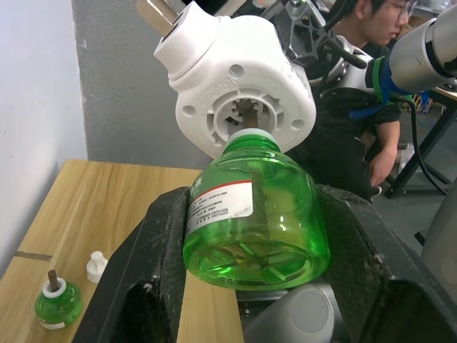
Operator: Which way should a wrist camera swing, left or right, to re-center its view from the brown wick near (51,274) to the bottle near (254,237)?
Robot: right
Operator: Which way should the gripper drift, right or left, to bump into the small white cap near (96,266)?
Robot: left
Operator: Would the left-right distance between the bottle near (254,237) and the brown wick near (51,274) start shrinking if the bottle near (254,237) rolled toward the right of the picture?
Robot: no
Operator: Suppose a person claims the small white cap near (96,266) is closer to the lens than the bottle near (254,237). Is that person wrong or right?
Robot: wrong
